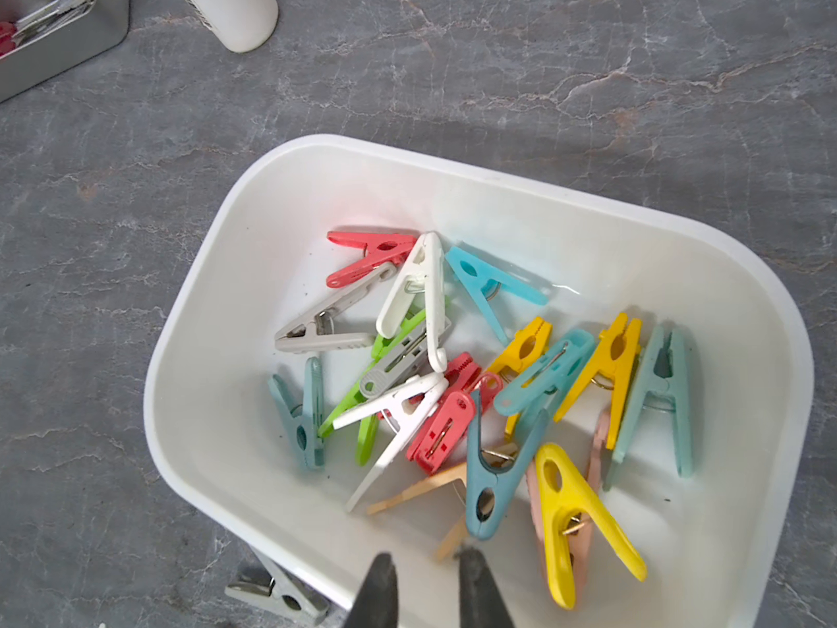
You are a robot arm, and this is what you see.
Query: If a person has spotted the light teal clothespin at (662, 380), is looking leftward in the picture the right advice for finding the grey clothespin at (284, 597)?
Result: yes
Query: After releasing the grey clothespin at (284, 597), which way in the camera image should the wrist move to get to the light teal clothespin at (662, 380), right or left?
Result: right
